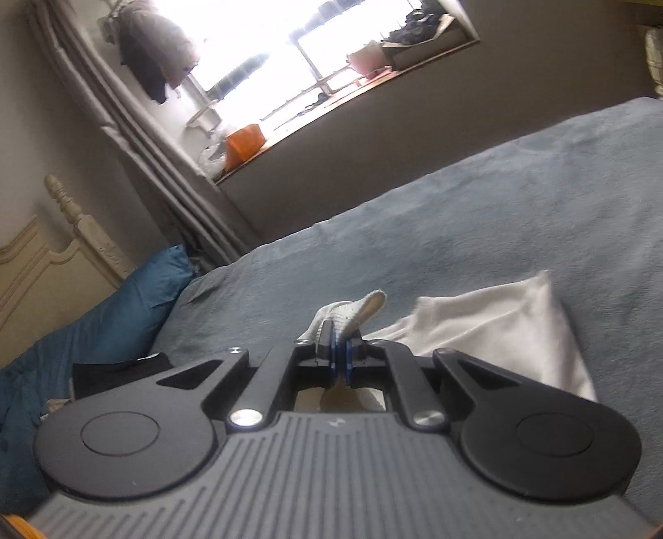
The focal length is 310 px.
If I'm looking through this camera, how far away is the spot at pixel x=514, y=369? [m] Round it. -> 0.2
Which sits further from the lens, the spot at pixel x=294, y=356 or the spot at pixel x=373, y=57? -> spot at pixel x=373, y=57
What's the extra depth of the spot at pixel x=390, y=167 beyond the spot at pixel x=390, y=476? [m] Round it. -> 1.2
